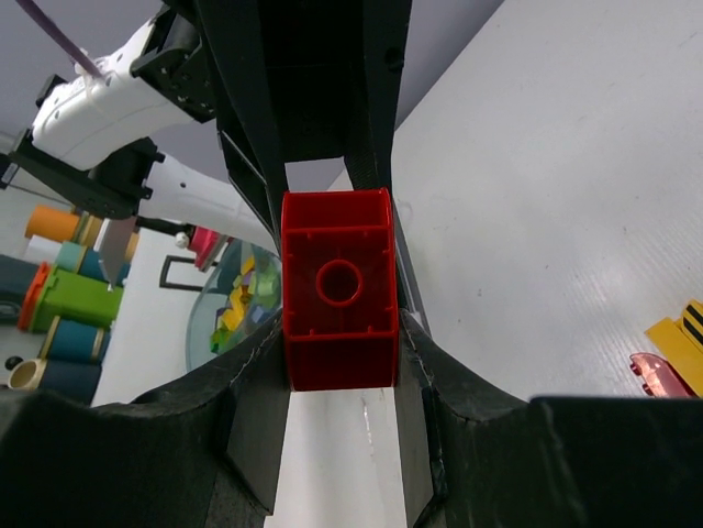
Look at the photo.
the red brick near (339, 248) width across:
3.2cm
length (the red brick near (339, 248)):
5.8cm
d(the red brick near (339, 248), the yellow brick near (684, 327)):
28.4cm
